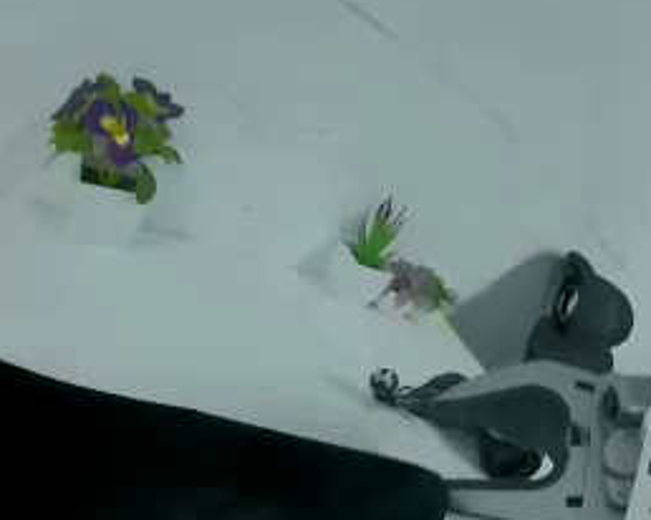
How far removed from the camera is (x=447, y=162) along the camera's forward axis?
52.8 centimetres

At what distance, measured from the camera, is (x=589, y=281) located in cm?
63.2

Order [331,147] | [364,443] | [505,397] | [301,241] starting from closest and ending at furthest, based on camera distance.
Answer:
[505,397]
[364,443]
[331,147]
[301,241]

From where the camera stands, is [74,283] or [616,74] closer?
[74,283]

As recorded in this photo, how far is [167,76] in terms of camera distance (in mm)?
374

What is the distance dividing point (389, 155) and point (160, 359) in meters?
0.362

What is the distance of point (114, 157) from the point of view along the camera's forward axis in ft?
1.061

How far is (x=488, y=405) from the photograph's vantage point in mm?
223

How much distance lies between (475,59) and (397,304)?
340mm

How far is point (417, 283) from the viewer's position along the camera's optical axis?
1.758 feet

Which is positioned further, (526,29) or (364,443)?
(526,29)

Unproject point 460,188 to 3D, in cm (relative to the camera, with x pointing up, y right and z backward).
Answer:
(11.4, 19.7, -56.0)

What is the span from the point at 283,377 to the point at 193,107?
287 millimetres

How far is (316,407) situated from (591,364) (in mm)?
717

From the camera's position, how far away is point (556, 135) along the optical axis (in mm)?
548

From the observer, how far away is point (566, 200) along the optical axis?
641 mm

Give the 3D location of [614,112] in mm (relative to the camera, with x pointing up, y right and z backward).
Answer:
(284, 472, -550)

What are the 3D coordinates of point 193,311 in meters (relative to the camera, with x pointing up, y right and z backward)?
(-0.046, -0.128, -0.367)

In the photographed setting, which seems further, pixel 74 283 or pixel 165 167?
pixel 165 167

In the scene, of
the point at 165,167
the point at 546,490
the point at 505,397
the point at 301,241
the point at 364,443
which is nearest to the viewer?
the point at 546,490

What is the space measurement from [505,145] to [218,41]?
402mm

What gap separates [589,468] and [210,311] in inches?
13.59

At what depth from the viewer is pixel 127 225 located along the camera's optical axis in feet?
1.218
